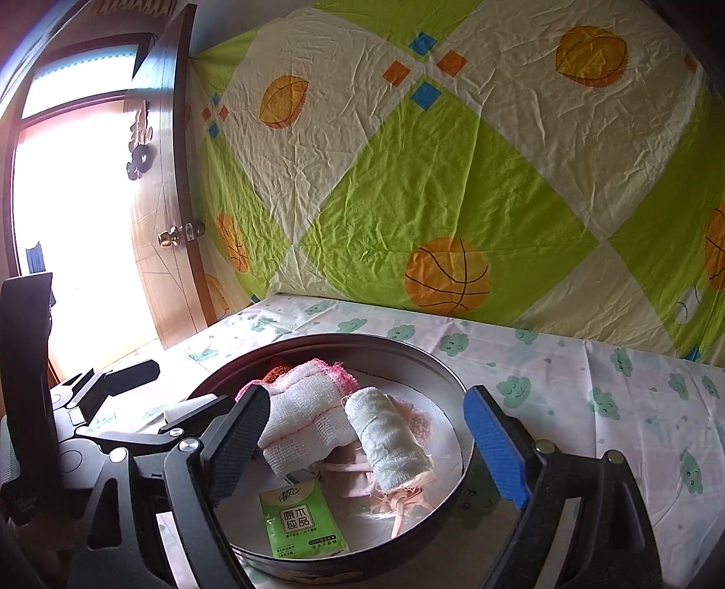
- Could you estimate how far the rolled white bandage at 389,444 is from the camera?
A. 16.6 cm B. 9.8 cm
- A. 16.6 cm
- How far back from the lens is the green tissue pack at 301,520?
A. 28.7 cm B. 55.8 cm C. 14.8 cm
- C. 14.8 cm
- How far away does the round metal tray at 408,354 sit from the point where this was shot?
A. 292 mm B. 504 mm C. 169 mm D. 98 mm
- A. 292 mm
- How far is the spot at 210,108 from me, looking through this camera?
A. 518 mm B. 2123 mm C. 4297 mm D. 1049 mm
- A. 518 mm
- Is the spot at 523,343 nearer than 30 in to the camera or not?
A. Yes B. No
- A. Yes
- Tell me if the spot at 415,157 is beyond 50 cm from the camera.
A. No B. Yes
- A. No
